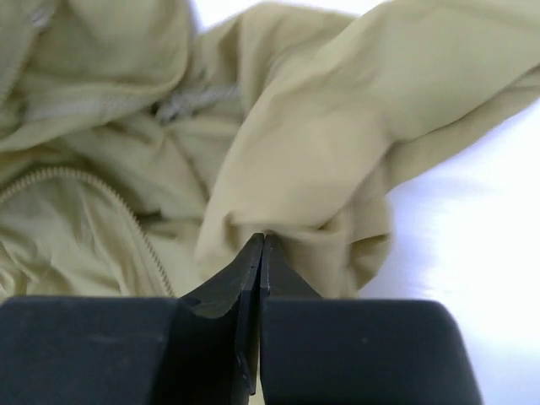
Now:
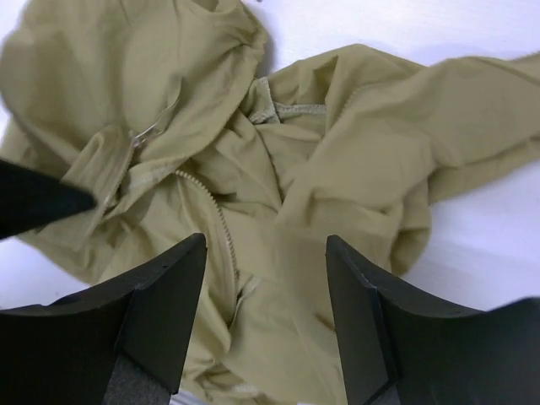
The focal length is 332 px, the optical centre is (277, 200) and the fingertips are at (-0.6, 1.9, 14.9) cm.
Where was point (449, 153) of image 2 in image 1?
[405, 125]
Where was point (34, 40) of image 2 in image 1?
out of view
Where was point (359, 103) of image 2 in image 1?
[277, 80]
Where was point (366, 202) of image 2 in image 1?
[297, 220]
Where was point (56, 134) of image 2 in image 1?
out of view
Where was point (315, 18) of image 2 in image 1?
out of view
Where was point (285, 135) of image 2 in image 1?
[201, 132]
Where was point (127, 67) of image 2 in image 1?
out of view
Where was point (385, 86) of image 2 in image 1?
[310, 49]
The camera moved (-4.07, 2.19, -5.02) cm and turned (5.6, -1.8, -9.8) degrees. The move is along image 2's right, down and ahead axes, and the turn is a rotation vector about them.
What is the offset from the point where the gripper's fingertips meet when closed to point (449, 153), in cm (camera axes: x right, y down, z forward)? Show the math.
Match in image 1: (405, 125)
Lens distortion: small
With the camera's turn undone = (405, 125) rotated by (-5.6, 1.8, 9.8) degrees = (423, 181)
Shift in y = 181 − 153 = 28 px
Pixels from centre = 181 − 200 = -19 px
Depth = (focal length × move down − pixels from centre × move ahead) / shift = (332 × 2.19 − (-19) × (-5.02)) / 28 = (727.08 − 95.38) / 28 = 631.7 / 28 = 22.6 cm
Right of the camera = (x − centre x) × depth / focal length = (449 − 277) × 22.6 / 332 = 11.7 cm
Down from the camera = (y − centre y) × depth / focal length = (153 − 200) × 22.6 / 332 = -3.2 cm
Offset = (right, down, depth) − fingertips = (11.7, -3.2, 22.6) − (-0.6, 1.9, 14.9) = (12.3, -5.1, 7.7) cm
Would the fingertips close on that exact spot? no
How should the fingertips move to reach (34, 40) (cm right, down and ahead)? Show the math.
Match in image 1: out of view, so can't triangulate
Depth by eye ≈ 24.9 cm
Right of the camera ≈ -18.5 cm
Down from the camera ≈ -12.2 cm
Offset = (right, down, depth) − fingertips = (-18.5, -12.2, 24.9) − (-0.6, 1.9, 14.9) = (-17.9, -14.1, 10.0) cm
Would the fingertips close on that exact spot? no
